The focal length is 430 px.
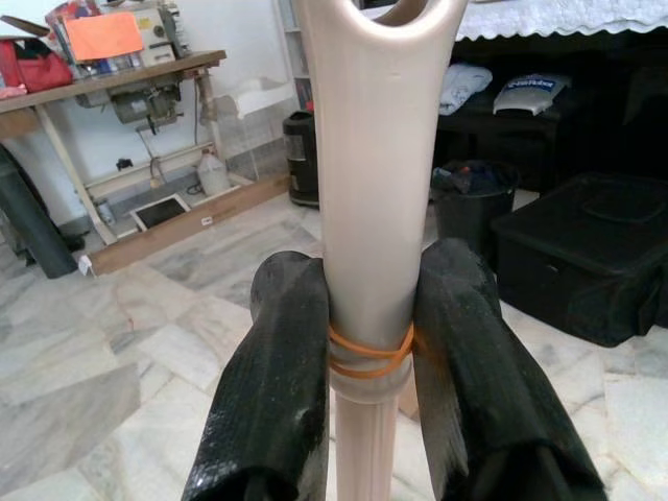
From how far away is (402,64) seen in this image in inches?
2.48

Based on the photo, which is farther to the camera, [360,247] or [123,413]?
[123,413]

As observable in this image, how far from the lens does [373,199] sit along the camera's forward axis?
7.4 cm

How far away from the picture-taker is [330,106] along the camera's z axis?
6.9 centimetres

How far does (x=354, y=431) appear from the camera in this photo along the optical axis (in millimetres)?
116

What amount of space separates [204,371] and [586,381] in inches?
37.04

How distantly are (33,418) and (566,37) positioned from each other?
1759 millimetres

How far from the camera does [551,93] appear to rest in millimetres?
1214

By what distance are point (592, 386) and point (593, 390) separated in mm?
12

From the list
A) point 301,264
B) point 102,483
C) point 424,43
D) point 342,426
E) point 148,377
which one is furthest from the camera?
point 148,377

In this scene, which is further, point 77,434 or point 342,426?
point 77,434

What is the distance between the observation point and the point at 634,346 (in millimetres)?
993

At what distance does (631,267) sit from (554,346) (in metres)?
0.261

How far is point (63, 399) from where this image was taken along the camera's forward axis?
3.794 feet

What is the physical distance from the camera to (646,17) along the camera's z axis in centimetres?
102.4

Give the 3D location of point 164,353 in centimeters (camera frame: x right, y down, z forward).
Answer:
(-51.0, 30.8, 124.6)

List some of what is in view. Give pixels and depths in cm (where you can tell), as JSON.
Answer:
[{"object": "broom handle", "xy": [378, 188], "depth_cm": 7.3}, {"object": "orange rubber band", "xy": [365, 354]}]

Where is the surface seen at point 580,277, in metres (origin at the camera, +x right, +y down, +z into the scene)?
(0.537, 0.063, 0.936)
